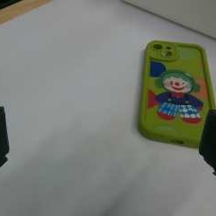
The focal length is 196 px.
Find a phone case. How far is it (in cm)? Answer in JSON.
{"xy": [174, 93], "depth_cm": 21.4}
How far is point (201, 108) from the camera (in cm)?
20.1
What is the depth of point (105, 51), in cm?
28.0
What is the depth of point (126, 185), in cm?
17.0
